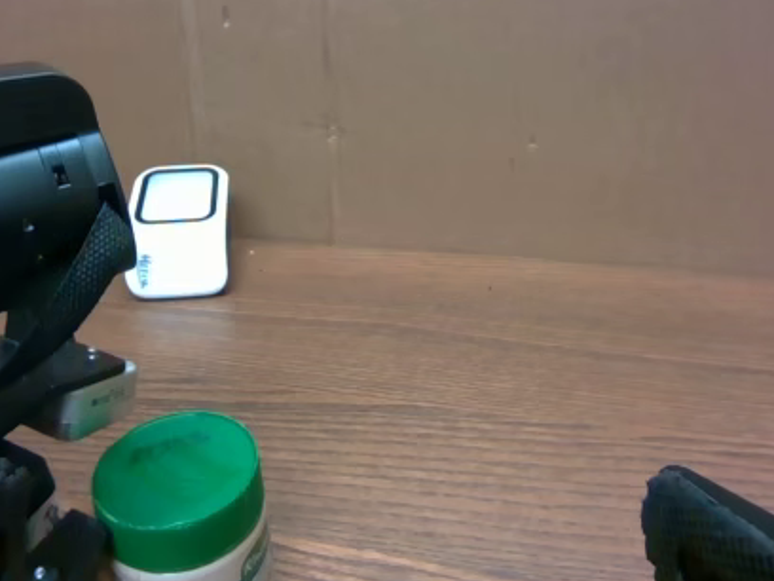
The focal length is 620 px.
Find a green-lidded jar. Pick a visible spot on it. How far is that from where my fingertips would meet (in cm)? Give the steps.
Where the fingertips would meet: pixel (349, 495), depth ≈ 9.5 cm
Green-lidded jar: pixel (181, 502), depth ≈ 22.7 cm
Forward = object depth - fingertip depth = 22.7 - 9.5 = 13.2 cm
Right of the fingertips ≈ -6.3 cm
Down from the fingertips ≈ 5.2 cm
Distance = √(forward² + right² + down²) = √(13.2² + (-6.3)² + 5.2²) = 15.5 cm
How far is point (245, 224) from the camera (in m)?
0.678
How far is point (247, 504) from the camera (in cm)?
23.6
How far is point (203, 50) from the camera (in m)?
0.607
